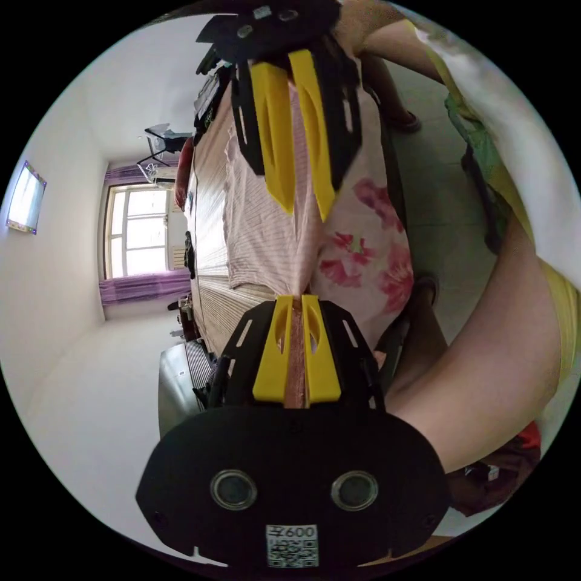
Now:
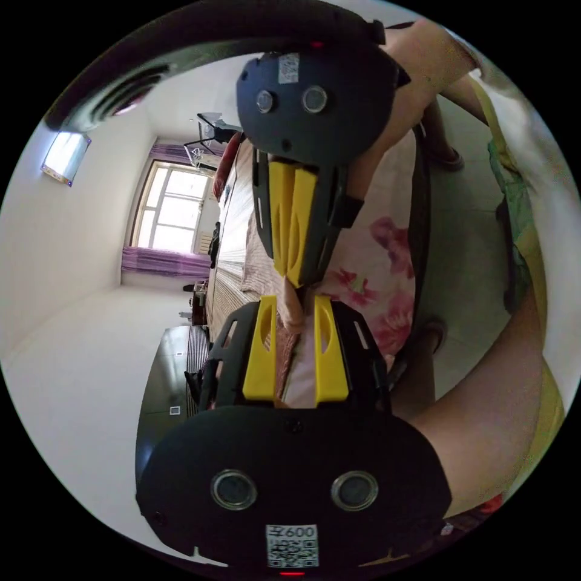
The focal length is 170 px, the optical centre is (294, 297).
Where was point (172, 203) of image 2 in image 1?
[137, 225]
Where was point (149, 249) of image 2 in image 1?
[125, 277]
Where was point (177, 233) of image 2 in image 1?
[149, 254]
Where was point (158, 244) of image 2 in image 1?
[133, 270]
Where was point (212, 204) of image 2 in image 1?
[176, 216]
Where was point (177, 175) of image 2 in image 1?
[136, 195]
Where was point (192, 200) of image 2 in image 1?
[155, 217]
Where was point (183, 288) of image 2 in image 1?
[168, 308]
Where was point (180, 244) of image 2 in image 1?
[153, 265]
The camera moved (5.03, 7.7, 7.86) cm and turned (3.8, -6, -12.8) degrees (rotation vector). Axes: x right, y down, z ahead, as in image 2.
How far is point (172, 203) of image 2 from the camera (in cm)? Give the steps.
Same point in image 1: (137, 225)
Lens distortion: too large to triangulate
Estimated depth ≈ 372.9 cm
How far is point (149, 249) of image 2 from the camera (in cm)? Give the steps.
Same point in image 1: (125, 277)
Lens distortion: too large to triangulate
Estimated depth ≈ 363.8 cm
